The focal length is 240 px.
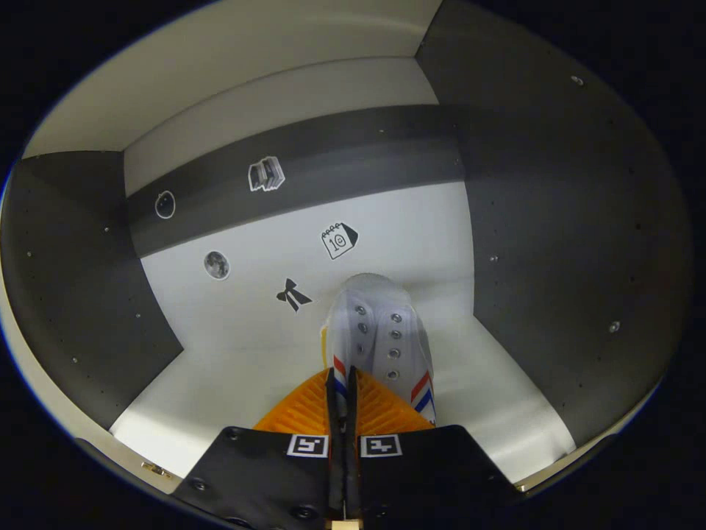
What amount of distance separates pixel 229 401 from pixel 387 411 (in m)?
0.214

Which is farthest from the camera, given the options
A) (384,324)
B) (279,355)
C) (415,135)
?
(279,355)

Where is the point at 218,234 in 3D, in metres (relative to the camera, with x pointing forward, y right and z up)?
(0.259, -0.167, 0.045)

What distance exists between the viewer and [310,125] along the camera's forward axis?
22.5 centimetres

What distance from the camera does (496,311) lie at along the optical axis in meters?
0.231

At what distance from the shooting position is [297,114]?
22.0 centimetres

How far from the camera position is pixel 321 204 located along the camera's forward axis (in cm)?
25.3

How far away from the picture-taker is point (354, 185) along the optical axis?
24.8 centimetres

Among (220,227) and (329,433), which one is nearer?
(329,433)

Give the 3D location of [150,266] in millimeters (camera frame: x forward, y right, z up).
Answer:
(268, -315, -1)

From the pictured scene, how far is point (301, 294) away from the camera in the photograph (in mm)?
283

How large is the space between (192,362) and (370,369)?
1.027 ft

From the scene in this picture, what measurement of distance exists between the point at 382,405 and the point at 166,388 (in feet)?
1.050

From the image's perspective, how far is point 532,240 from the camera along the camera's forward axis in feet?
0.498

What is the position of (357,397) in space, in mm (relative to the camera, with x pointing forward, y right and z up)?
(102, 3, -76)

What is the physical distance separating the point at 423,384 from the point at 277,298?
0.212 meters

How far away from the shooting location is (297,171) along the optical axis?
9.50 inches

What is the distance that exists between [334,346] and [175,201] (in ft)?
0.972

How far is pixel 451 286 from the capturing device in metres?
0.285

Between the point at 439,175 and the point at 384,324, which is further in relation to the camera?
the point at 439,175

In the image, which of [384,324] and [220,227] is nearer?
[384,324]

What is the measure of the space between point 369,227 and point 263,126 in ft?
0.628

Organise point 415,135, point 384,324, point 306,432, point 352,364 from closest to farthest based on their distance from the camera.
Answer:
point 306,432 → point 352,364 → point 384,324 → point 415,135
